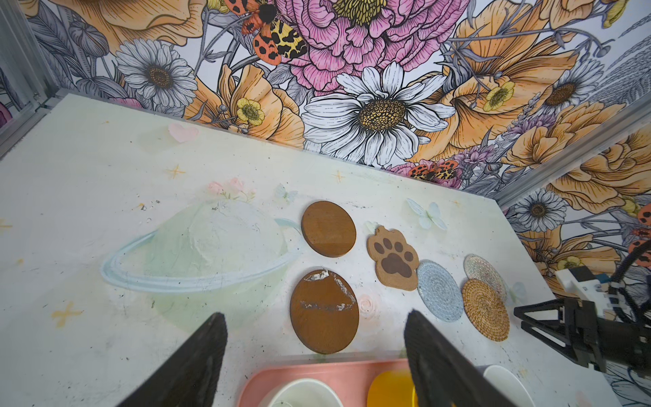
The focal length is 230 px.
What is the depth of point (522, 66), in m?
0.454
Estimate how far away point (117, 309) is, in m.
0.269
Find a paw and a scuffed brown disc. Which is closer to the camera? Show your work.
Paw: at (394, 256), depth ≈ 45.8 cm
Scuffed brown disc: at (324, 311), depth ≈ 34.4 cm
Compare the depths: 34.4 < 45.8
Answer: scuffed brown disc
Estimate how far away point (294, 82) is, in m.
0.450
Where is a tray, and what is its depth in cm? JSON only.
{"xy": [349, 378], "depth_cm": 31.2}
